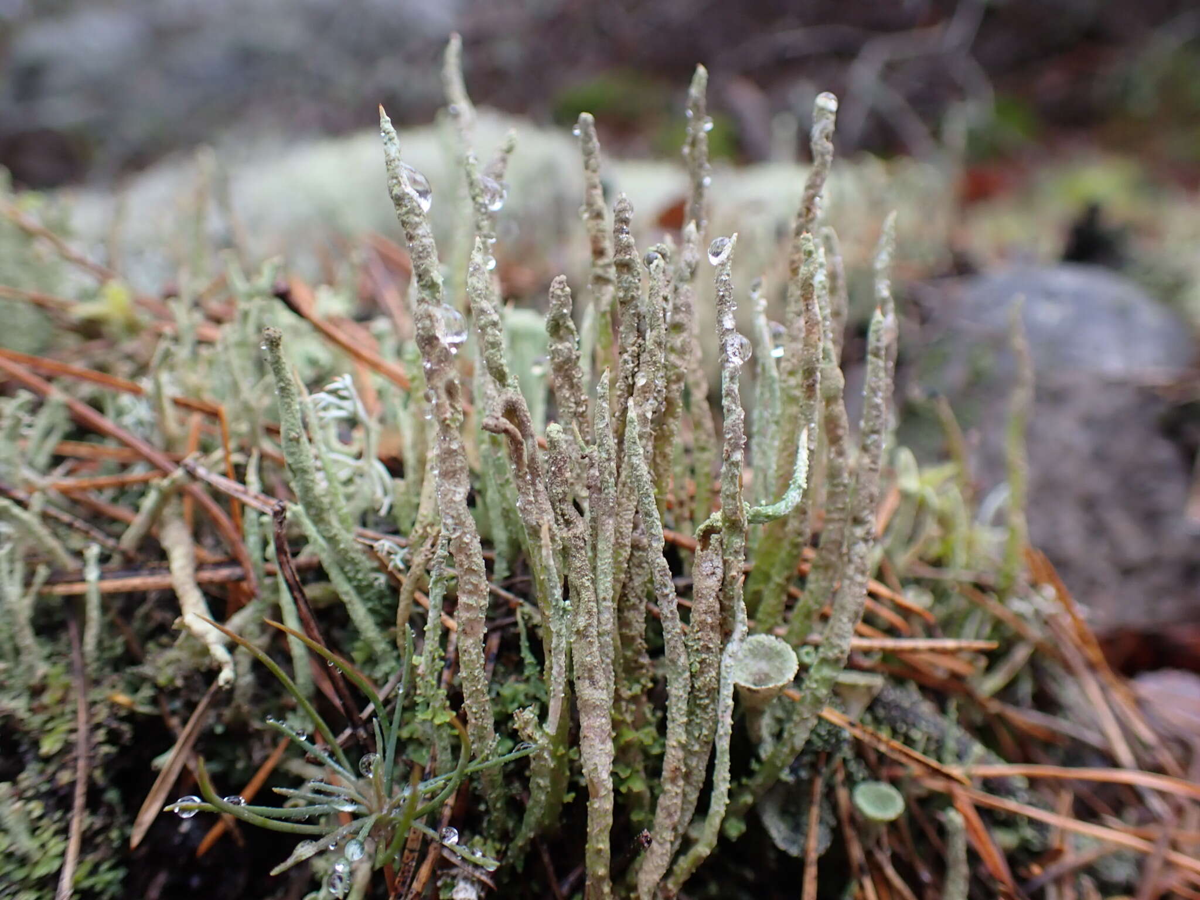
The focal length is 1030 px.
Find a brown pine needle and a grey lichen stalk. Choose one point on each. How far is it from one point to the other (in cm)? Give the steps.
Brown pine needle: at (170, 769), depth ≈ 9.0 cm
Grey lichen stalk: at (446, 459), depth ≈ 7.3 cm
Offset across the image ≈ 3.8 cm
Depth offset = 9.0 - 7.3 = 1.7 cm
Total distance = sqrt(offset across the image^2 + depth offset^2) = sqrt(3.8^2 + 1.7^2) = 4.2 cm
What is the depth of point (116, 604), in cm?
9.9
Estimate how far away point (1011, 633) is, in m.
0.121
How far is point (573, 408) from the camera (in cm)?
8.1
